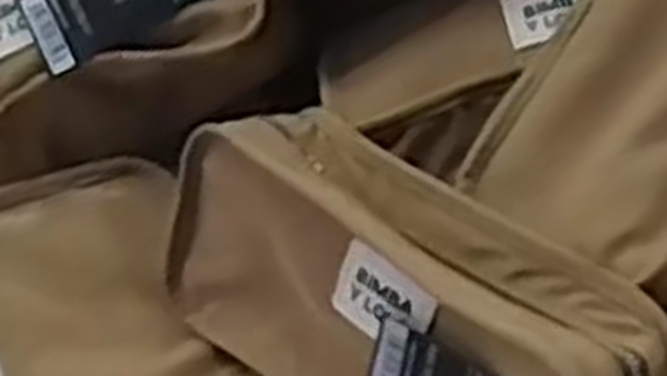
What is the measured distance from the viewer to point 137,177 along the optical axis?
0.53 meters

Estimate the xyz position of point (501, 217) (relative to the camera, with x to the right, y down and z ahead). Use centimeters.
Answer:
(5.6, 1.0, 43.5)

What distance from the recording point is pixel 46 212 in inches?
20.31

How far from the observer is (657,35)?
45.2 cm

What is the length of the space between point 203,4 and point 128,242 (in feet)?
0.32

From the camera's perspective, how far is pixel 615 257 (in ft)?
1.42

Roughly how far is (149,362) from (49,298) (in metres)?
0.04

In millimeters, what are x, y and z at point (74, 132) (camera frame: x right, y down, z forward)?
(-102, -22, 531)

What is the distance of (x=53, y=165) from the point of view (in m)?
0.54

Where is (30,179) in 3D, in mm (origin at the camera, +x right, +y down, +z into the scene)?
(-120, -3, 534)

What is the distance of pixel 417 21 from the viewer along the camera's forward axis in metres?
0.56

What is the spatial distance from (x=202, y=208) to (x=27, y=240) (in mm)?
70

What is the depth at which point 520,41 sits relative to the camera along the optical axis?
1.664ft

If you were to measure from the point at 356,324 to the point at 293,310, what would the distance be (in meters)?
0.03

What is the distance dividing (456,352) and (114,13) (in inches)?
7.42

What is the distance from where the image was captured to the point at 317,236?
0.46 m

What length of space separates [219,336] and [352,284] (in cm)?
7.0

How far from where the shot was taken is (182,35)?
49.9cm
